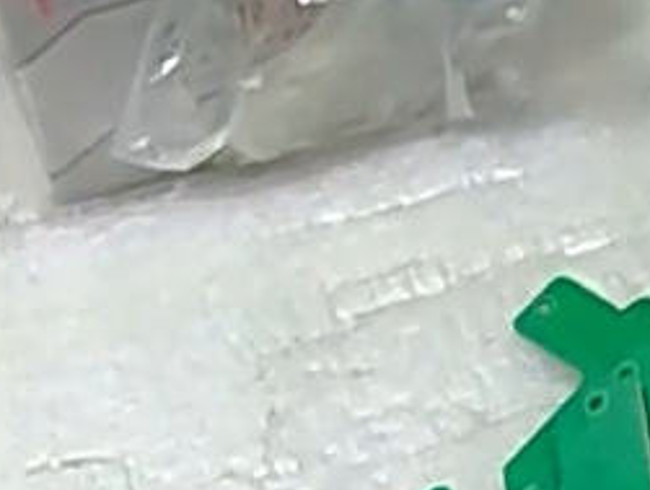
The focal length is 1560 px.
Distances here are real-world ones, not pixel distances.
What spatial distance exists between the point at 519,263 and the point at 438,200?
0.027 meters

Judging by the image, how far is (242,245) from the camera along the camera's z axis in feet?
1.243

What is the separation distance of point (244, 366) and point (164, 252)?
41 millimetres

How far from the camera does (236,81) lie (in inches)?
14.67

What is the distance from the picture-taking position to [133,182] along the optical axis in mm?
388

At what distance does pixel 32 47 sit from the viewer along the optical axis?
356mm

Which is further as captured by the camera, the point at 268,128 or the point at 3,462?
the point at 268,128

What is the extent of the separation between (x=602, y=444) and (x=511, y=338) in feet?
0.176

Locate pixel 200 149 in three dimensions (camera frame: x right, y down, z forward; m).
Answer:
(-0.031, -0.024, 0.384)

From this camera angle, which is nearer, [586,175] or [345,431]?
[345,431]

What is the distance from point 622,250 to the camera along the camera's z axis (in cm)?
37.3

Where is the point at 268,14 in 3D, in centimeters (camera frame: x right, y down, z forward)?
(-1.3, -5.4, 36.7)

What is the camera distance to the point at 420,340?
36.1 centimetres

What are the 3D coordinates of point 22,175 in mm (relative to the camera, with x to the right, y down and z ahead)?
(-75, -17, 380)

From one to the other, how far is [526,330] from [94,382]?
0.323 feet

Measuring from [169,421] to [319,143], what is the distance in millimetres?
88

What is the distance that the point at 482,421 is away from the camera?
0.344 metres

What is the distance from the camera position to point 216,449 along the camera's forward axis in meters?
0.340

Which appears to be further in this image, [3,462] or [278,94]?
[278,94]

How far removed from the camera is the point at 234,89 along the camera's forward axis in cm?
37.4

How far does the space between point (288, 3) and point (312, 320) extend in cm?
7.4
